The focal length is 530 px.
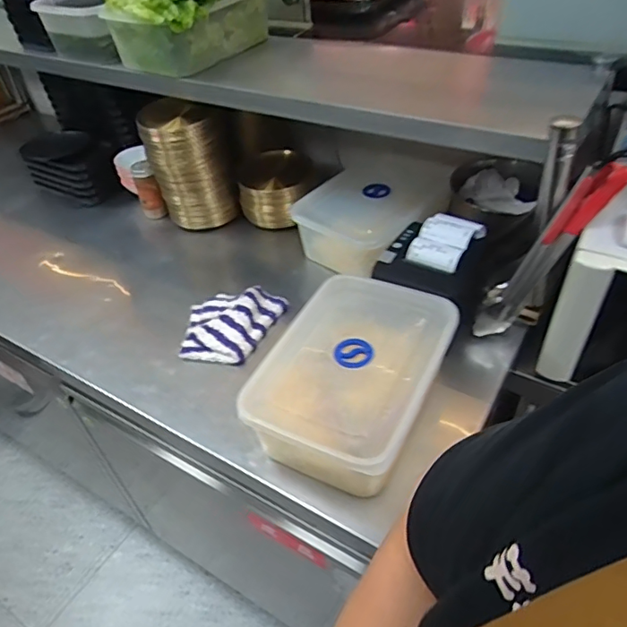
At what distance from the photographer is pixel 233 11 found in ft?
3.381

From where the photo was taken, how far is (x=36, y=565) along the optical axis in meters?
1.471

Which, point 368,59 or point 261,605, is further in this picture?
point 261,605

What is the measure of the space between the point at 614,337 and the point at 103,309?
890 mm

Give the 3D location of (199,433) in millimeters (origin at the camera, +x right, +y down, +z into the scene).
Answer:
(-167, 176, 772)

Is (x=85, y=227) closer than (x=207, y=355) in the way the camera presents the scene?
No

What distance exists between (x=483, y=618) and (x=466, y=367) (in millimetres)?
674

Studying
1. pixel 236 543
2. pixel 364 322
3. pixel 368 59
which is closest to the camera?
pixel 364 322

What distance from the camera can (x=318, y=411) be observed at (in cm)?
66.0

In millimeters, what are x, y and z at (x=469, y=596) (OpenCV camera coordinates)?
(74, 134, 250)

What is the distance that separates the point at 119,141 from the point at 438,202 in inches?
33.97

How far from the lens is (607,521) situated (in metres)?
0.201

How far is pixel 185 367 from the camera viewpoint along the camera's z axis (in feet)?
2.868

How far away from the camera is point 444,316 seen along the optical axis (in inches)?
29.74

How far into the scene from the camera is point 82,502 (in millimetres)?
1604

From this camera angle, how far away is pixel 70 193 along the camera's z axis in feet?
4.385

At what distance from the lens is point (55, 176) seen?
52.27 inches

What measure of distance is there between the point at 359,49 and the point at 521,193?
16.38 inches

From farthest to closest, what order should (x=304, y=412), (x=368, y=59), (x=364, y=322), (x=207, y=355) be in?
(x=368, y=59) → (x=207, y=355) → (x=364, y=322) → (x=304, y=412)

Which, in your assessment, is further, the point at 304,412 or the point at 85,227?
the point at 85,227

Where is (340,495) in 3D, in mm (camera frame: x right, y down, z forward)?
(36, 240, 694)

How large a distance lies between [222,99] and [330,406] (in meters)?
0.650

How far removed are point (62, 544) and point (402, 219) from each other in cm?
132.9
